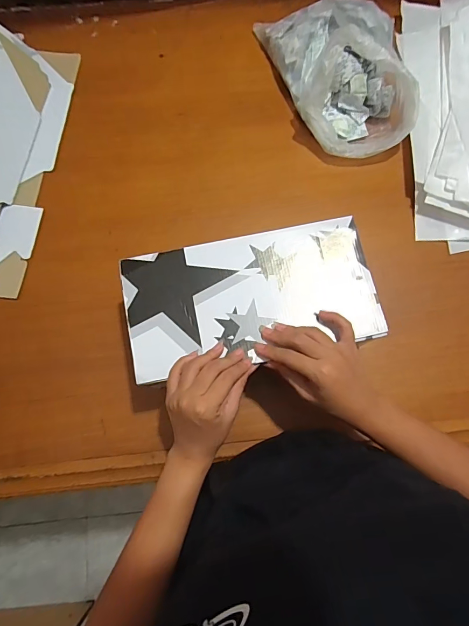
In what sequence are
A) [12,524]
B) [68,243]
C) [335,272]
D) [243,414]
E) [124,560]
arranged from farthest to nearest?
[12,524], [68,243], [243,414], [335,272], [124,560]

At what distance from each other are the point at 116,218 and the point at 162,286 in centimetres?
19.3

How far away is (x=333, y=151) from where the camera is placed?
54.2 cm

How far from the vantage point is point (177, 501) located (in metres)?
0.358

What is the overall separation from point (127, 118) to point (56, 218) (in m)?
0.197

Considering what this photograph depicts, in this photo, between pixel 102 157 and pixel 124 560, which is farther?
pixel 102 157

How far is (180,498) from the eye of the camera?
1.181 ft

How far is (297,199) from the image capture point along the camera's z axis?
0.546 metres

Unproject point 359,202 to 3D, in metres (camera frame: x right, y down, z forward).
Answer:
(0.184, -0.163, 0.544)

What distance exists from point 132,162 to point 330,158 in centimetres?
30.5

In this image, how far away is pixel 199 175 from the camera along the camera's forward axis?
22.22 inches

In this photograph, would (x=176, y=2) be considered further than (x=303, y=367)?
Yes

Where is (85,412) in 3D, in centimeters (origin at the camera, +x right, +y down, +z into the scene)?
(-19.6, 13.1, 48.9)

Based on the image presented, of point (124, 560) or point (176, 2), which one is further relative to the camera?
point (176, 2)

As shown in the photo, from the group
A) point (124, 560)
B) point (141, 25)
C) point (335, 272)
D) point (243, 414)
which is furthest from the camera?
point (141, 25)

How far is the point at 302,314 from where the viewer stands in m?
0.414

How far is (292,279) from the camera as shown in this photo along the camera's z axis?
0.424 meters

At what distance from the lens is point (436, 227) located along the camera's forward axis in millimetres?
528

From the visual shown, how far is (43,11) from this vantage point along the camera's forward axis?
0.628m

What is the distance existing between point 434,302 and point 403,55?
0.394 meters

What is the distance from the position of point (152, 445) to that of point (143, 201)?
1.142ft

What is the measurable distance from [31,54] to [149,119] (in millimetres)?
217

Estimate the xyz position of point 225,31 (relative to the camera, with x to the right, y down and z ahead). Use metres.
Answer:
(-0.015, -0.462, 0.610)
